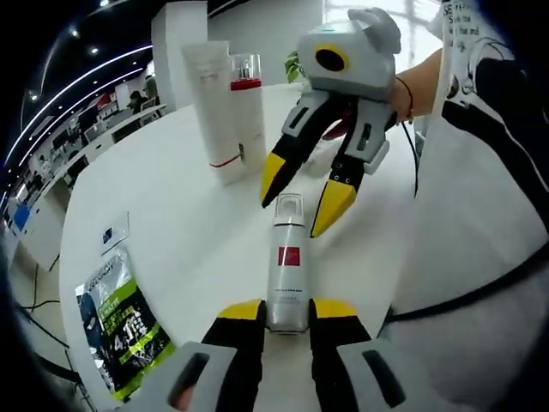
Input: Please determine how far apart the spray bottle at (287, 268) and the white tube at (210, 107) are. In m, please.
Output: 0.173 m
Input: Please compute the straight-line distance between the spot at pixel (322, 164) and the spot at pixel (209, 120). In m, please.
Output: 0.156 m
Input: Please determine how far apart the spot at pixel (332, 241) and the spot at pixel (378, 80) are. In m, please.
Output: 0.147 m
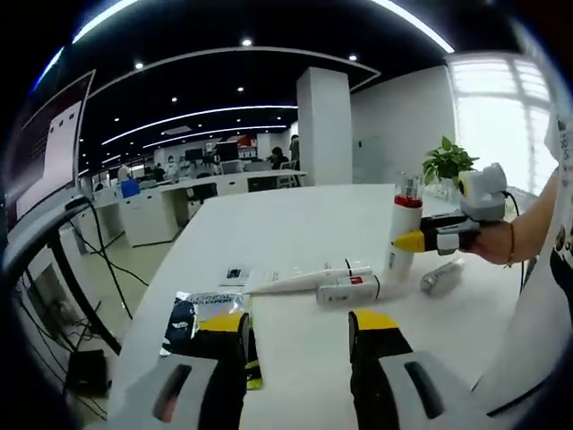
Input: Please determine how far apart the potted plant at (448, 161) and the small card at (237, 273) are. In m, please.
Output: 1.155 m
Input: Please compute the straight-line distance between the spot at pixel (377, 264) and the small white bottle at (349, 288). In m, please.
Output: 0.119 m
Input: Please determine how far apart the dark printed packet at (201, 313) and the white tube at (300, 280) are. In m, please.
Output: 0.143 m
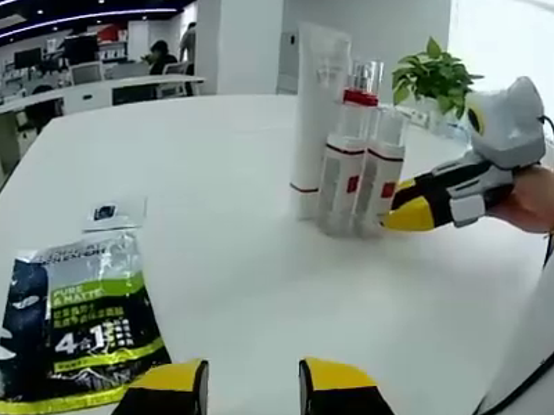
Input: Please determine how far apart the tall white tube at (319, 112) and the round white table at (248, 278) are. In m, please.
Output: 0.150 m
Input: Please compute the straight-line distance between the spot at pixel (90, 217) and the spot at pixel (472, 230). In m, please.
Output: 0.448 m
Input: Please determine how far apart the spot at pixel (313, 335) and the spot at pixel (256, 21) are. In m, please.
Output: 2.949 m
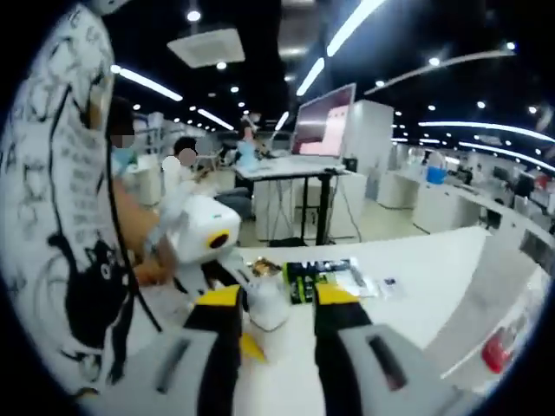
Input: Please determine how far apart the packet at (319, 277) and the spot at pixel (404, 184) are. In m, please.
Output: 3.502 m
Input: Please compute the straight-line distance between the spot at pixel (211, 127) and the spot at pixel (283, 330). In m, please.
Output: 5.626 m
Input: Please determine how far apart the spot at pixel (355, 192) and the spot at pixel (341, 181) are. In m, please.
Output: 0.219 m
